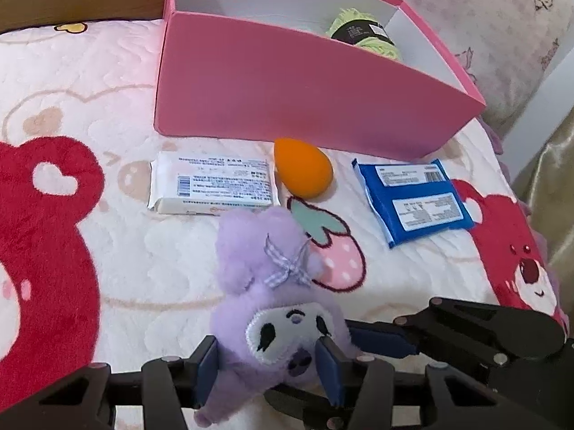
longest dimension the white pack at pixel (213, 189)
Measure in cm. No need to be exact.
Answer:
around 9 centimeters
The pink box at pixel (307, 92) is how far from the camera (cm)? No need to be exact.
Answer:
around 22 centimeters
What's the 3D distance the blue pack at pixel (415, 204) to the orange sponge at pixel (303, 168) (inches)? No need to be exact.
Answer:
around 5 inches
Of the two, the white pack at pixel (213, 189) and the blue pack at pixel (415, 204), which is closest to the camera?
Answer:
the white pack
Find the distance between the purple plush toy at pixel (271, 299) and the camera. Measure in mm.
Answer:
around 156 millimeters
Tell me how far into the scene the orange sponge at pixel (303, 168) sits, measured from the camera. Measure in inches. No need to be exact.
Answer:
around 9 inches
